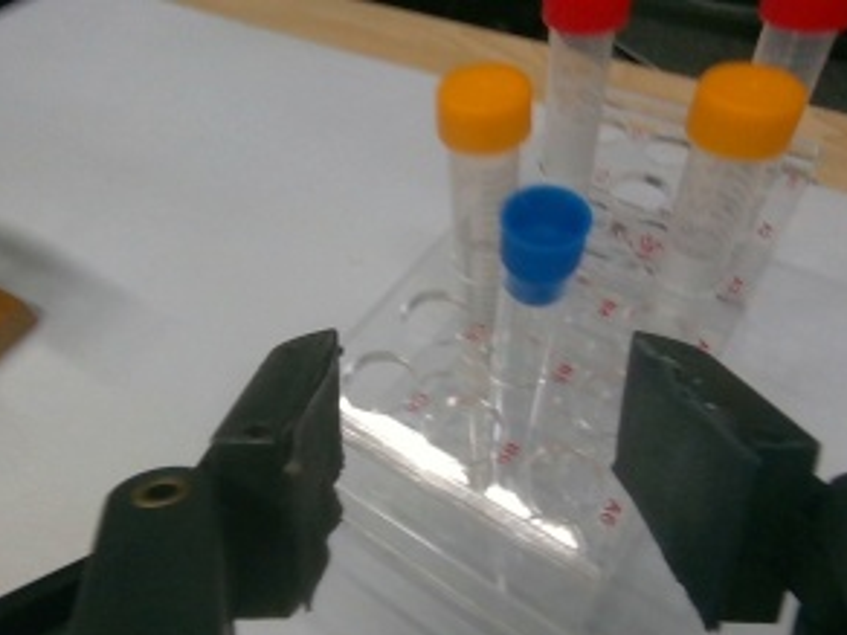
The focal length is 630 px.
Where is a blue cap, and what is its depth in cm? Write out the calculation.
Location: (546, 210)
Endpoints: (546, 187), (546, 303)
Size in the image = 303 - 187 = 116 px
True size ≈ 2.2 cm
Distance from the camera = focal length × true size / size in the image = 630 × 2.2 / 116 = 11.9 cm
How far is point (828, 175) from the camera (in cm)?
31.7
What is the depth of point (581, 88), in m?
0.168
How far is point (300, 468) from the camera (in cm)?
7.5
